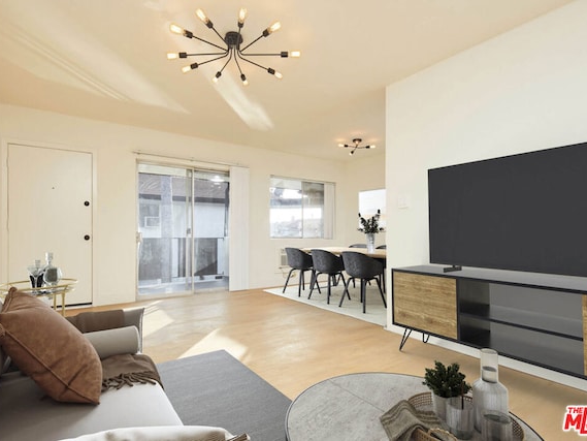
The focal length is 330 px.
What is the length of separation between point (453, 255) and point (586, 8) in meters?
1.88

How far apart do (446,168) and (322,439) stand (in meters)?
2.40

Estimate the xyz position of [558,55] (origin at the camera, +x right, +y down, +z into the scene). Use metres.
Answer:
(1.86, -1.16, 2.37)

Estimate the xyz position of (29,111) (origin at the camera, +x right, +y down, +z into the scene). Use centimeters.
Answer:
(-340, -140, 408)

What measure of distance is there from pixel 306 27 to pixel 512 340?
2719 mm

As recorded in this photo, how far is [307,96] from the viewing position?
3816mm

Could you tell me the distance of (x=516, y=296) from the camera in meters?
2.47

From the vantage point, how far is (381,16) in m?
2.39

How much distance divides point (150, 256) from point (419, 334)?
4049mm

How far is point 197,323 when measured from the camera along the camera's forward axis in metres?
3.69

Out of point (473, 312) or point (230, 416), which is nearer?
point (230, 416)

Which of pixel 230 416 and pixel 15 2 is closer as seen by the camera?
pixel 230 416

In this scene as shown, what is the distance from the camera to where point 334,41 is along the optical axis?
270 cm

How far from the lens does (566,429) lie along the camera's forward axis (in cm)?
180

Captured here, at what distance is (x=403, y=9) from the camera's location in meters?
2.33

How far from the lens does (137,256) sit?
16.1 feet

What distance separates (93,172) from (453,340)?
15.6ft

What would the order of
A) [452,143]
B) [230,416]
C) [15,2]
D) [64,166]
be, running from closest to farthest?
[230,416] → [15,2] → [452,143] → [64,166]

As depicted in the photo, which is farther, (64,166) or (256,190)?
(256,190)

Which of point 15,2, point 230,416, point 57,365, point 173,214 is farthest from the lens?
point 173,214

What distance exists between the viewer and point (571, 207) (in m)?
2.11

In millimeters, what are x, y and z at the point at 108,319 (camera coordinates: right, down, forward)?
(-1023, 547, 1769)

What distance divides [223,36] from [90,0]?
93 centimetres
